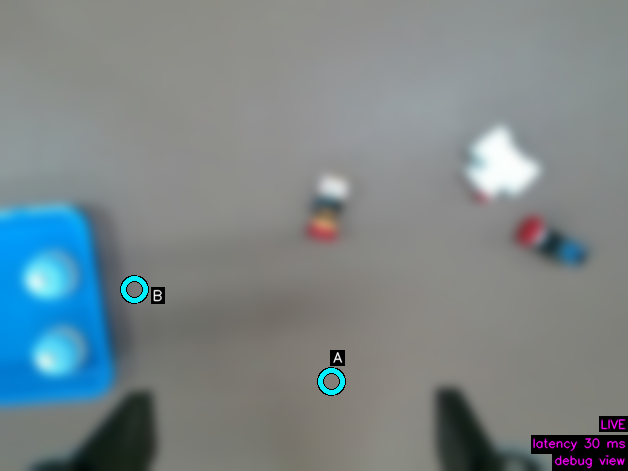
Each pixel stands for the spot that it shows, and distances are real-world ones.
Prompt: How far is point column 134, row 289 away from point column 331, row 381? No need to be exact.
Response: 296 millimetres

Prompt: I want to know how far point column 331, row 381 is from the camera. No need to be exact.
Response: 654 millimetres

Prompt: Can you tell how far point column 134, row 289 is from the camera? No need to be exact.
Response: 655 millimetres

